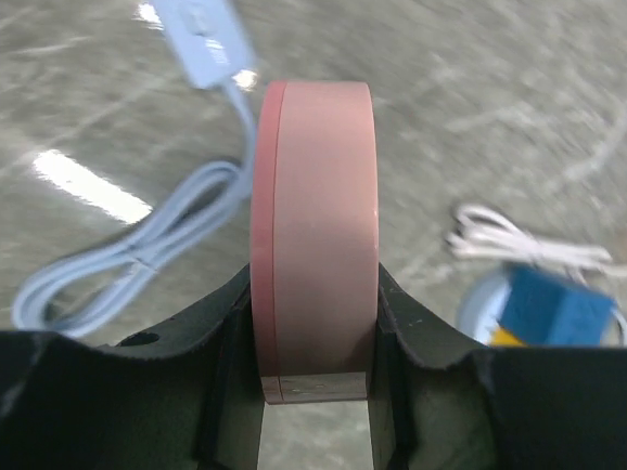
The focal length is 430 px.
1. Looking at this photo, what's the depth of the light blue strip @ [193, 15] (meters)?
about 0.258 m
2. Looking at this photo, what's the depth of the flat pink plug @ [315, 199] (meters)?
about 0.095 m
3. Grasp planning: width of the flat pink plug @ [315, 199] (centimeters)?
about 2.8 cm
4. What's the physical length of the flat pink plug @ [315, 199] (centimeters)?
about 8.5 cm
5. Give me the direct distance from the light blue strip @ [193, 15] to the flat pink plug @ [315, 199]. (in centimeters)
about 21.8 cm
